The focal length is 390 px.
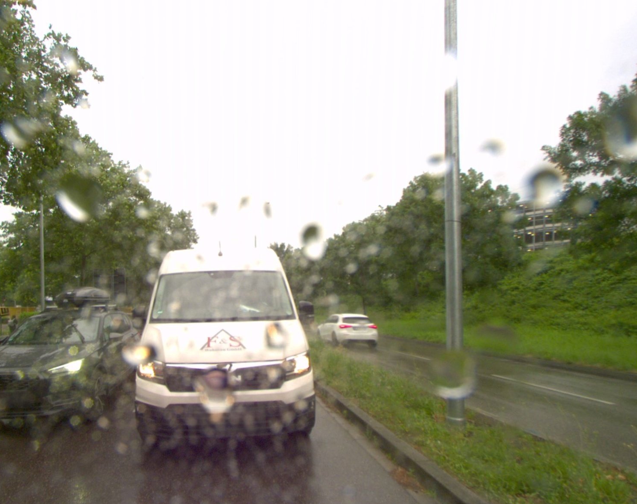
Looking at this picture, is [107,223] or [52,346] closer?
[52,346]

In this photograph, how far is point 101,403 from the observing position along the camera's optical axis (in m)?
5.04

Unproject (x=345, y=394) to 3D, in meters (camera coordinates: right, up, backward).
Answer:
(0.40, -2.33, -6.46)

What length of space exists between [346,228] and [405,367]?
31423 millimetres

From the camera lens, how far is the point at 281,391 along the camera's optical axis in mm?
3805

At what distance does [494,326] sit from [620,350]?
30.6ft

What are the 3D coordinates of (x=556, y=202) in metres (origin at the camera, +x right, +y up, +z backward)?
(6.97, 1.34, -14.54)

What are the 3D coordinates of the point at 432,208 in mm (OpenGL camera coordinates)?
(5956, 2271, -24847)

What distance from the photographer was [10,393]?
153 inches

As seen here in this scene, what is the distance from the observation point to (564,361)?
13.3 metres

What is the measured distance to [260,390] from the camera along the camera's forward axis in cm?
362

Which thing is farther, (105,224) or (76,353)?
(105,224)

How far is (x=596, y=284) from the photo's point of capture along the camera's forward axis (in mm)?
26755

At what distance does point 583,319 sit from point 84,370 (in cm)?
2364

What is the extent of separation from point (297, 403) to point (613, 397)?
11306mm

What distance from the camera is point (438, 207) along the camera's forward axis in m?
24.7

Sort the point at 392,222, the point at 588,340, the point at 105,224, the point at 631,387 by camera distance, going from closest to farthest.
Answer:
the point at 631,387 < the point at 588,340 < the point at 105,224 < the point at 392,222

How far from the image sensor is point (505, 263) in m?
23.9

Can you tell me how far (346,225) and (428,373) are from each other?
3248cm

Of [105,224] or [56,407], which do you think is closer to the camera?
[56,407]

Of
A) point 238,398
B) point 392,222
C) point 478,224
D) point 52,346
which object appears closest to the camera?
point 238,398

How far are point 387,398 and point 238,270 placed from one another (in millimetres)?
2896

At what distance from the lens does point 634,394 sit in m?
11.2
